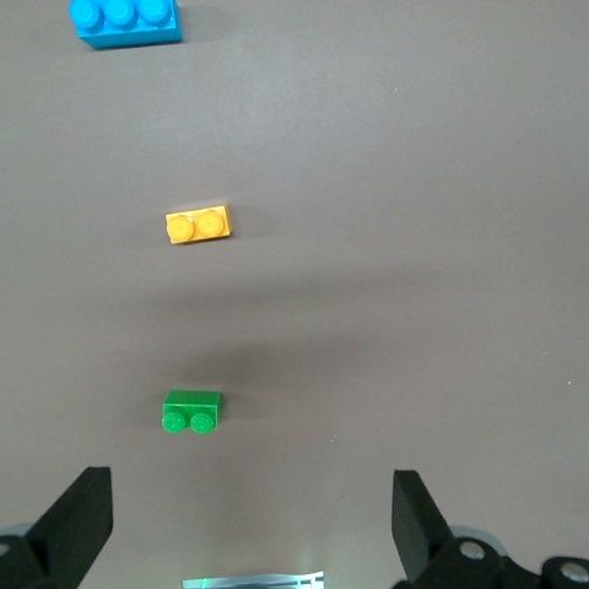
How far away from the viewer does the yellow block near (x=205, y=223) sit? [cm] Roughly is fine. around 49 cm
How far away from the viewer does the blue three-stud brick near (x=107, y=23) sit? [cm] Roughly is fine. around 44 cm
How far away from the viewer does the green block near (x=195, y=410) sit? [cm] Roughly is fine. around 54 cm
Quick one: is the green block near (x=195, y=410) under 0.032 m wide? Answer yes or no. no
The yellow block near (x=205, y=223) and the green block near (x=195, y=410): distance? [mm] around 210 mm
